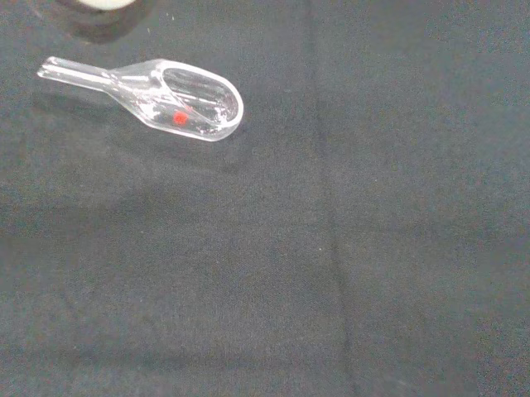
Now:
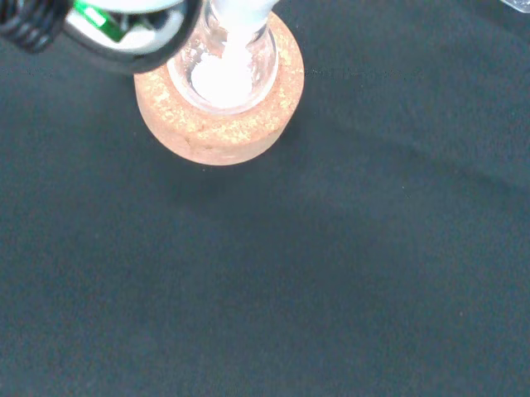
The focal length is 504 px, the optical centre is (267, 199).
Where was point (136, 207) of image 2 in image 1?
out of view
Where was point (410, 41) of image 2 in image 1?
[67, 212]
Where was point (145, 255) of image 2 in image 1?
out of view
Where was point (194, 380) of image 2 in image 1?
out of view
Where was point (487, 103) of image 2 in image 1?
[177, 258]
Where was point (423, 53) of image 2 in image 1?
[86, 221]
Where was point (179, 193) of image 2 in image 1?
out of view
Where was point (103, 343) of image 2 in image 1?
out of view
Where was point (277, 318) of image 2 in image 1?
out of view
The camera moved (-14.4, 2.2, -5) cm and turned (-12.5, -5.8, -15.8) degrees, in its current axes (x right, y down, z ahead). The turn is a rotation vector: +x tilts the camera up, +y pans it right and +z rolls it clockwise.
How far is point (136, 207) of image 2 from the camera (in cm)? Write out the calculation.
Same point in image 1: out of view, so can't triangulate
Depth by eye ≈ 23.7 cm
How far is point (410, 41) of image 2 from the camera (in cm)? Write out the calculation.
Same point in image 1: (67, 212)
Lens distortion: small
Without the rotation = (67, 212) rotated by (12.5, 5.8, 15.8) degrees = (138, 55)
Shift in x = 138 − 410 = -272 px
Pixels from centre = 138 − 267 = -129 px
Depth = (focal length × move right − pixels from centre × move ahead) / shift = (504 × (-14.4) − (-129) × (-5)) / (-272) = (-7257.6 − 645) / (-272) = -7902.6 / (-272) = 29.1 cm
